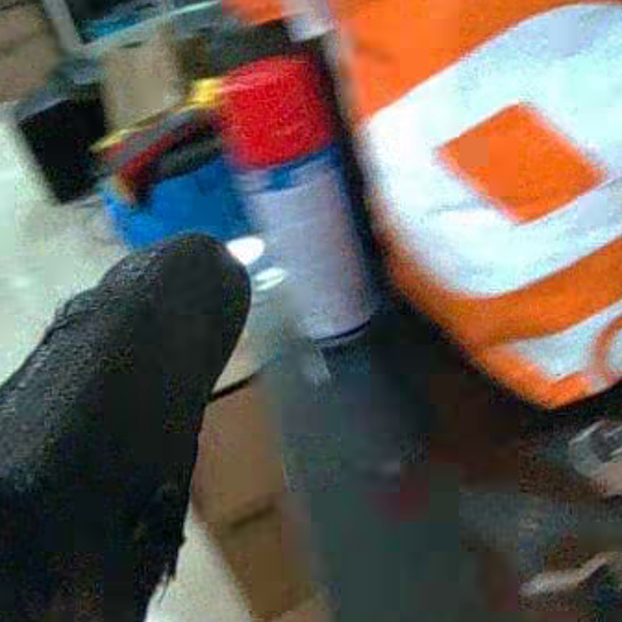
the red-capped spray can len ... 0.195 meters
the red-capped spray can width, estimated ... 0.061 meters
